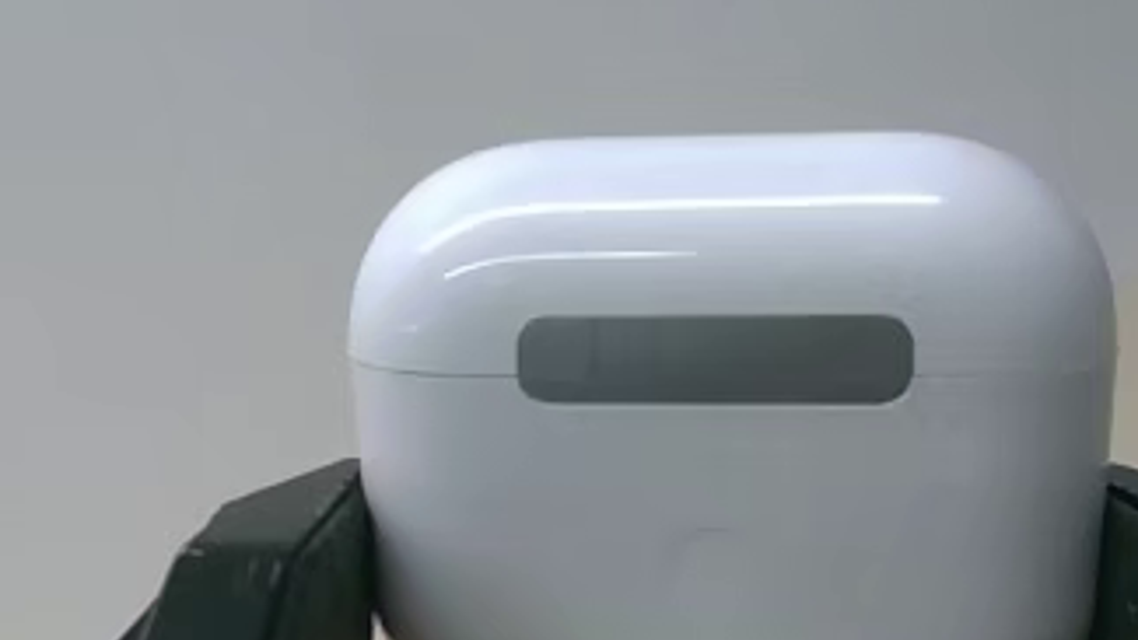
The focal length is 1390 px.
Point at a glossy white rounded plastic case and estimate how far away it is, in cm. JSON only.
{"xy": [737, 414], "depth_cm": 8.7}
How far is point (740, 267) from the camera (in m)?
0.09
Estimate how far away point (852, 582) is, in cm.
8.8
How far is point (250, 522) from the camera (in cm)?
8.6
